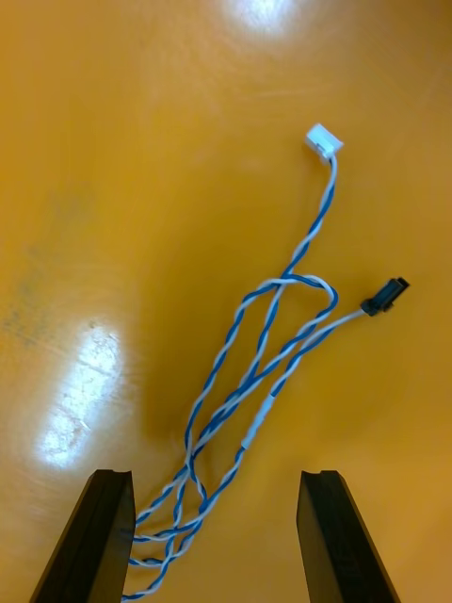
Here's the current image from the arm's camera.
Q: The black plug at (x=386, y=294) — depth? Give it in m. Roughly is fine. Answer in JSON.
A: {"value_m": 0.10}
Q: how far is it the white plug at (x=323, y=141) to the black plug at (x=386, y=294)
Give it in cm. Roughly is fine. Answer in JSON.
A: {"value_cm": 4}
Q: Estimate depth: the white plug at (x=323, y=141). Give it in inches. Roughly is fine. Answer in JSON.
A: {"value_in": 4}
